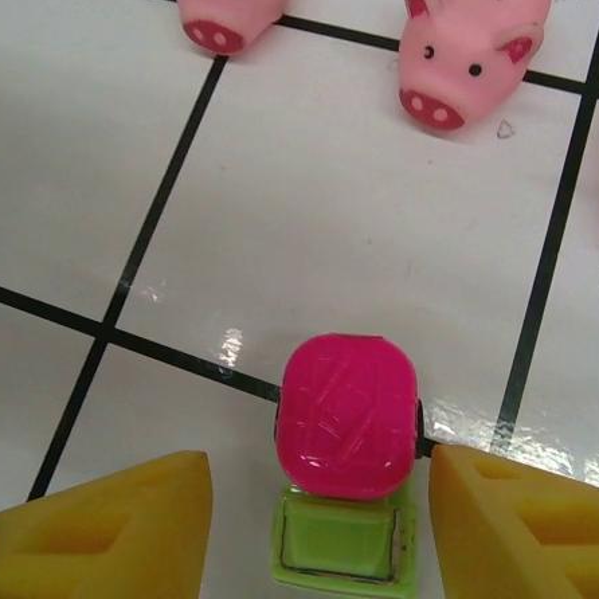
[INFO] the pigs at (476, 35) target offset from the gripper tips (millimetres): 35 to the right, 69 up, 62 forward
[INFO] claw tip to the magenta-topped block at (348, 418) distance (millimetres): 12
